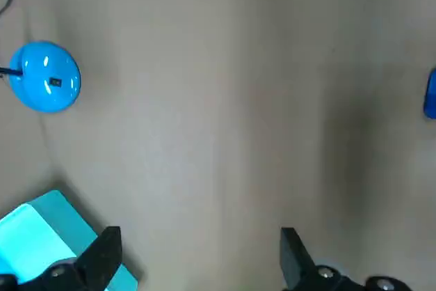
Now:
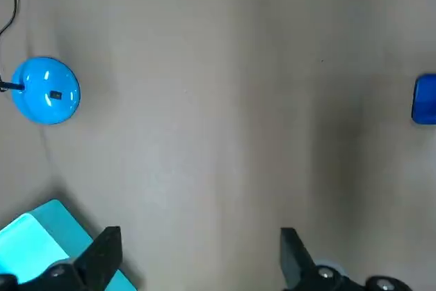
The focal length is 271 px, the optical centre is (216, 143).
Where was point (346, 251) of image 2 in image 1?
[351, 247]
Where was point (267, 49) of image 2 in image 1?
[276, 38]
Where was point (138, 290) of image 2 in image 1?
[139, 282]
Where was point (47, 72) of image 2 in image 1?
[46, 57]
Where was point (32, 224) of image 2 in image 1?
[31, 214]
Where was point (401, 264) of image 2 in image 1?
[406, 261]
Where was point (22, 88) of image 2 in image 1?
[20, 74]
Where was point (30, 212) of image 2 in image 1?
[30, 202]
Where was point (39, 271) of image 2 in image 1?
[39, 261]
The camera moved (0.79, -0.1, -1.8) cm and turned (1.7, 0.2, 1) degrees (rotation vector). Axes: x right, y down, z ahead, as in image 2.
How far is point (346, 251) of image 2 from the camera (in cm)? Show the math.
In image 1: (351, 247)
Lens distortion: small
Without the rotation = (351, 247) rotated by (-1.7, -0.2, -1) degrees = (353, 254)
Disparity in x = 353 - 346 = 7 px, too small to triangulate
Depth by eye ~ 65.7 cm
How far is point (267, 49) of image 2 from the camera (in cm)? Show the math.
In image 1: (276, 38)
Lens distortion: small
Without the rotation = (276, 38) rotated by (-1.7, -0.2, -1) degrees = (273, 46)
Disparity in x = 273 - 267 = 6 px, too small to triangulate
Depth by eye ~ 57.2 cm
